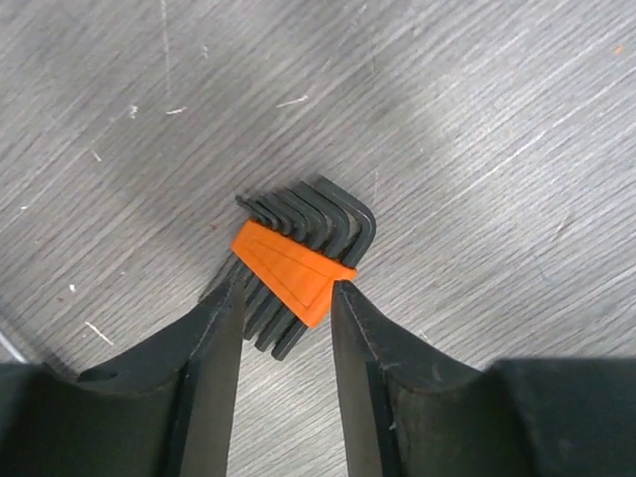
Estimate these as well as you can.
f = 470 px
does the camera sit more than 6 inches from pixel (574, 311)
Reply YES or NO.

YES

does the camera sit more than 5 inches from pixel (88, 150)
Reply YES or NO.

YES

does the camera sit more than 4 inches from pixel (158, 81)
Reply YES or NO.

YES

